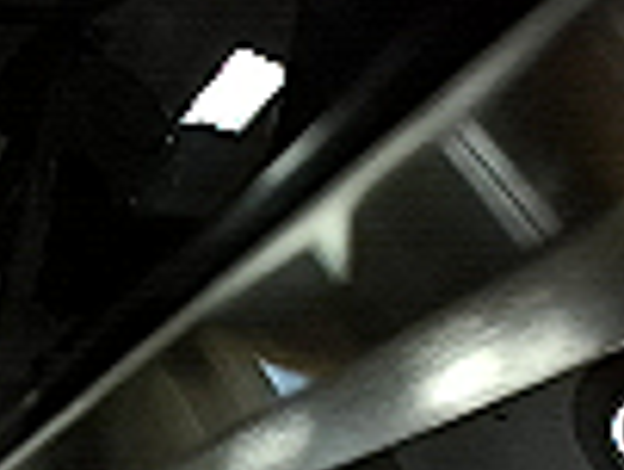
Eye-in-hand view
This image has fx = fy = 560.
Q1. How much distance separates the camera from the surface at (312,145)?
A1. approximately 10.0 cm

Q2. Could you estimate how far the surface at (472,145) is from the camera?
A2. approximately 8.6 cm

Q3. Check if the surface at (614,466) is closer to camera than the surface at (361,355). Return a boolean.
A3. false

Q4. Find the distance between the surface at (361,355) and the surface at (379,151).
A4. approximately 3.8 cm

